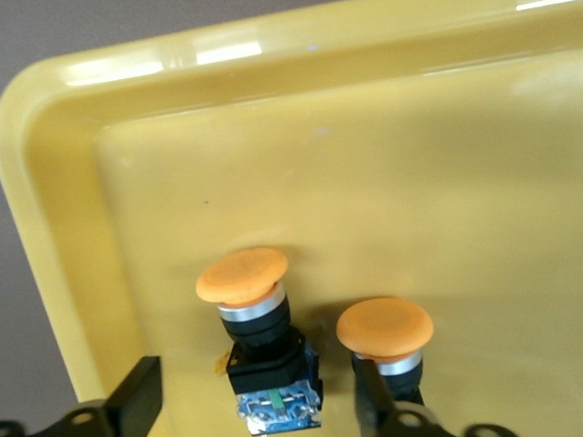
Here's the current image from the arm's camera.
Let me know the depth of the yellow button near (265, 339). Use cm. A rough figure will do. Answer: Close to 16 centimetres.
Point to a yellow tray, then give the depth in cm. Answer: (417, 137), 16 centimetres
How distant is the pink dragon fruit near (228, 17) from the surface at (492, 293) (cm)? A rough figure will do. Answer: I can't find the pink dragon fruit in this picture.
